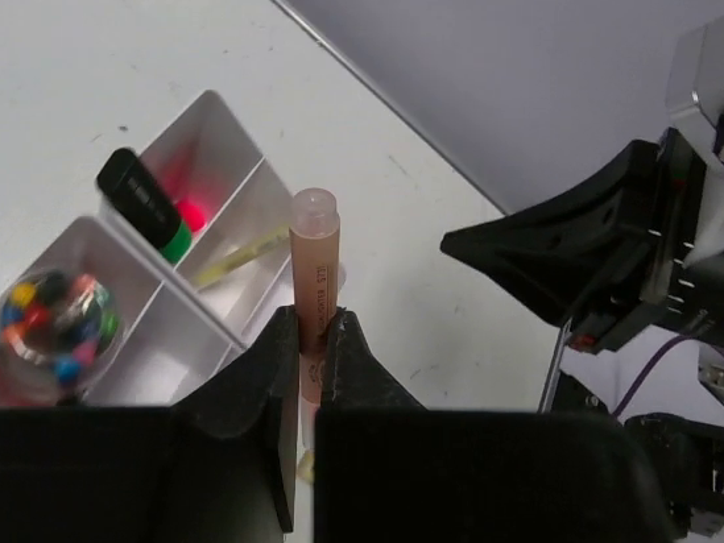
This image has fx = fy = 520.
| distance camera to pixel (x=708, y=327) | 8.9 inches |
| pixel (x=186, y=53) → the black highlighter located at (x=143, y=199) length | 9.9 inches |
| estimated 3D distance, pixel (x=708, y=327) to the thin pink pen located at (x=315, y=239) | 7.6 inches |
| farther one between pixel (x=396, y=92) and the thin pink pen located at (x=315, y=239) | pixel (x=396, y=92) |
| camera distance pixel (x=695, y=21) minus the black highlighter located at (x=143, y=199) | 7.7 inches |
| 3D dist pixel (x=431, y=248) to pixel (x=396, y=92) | 7.7 inches |
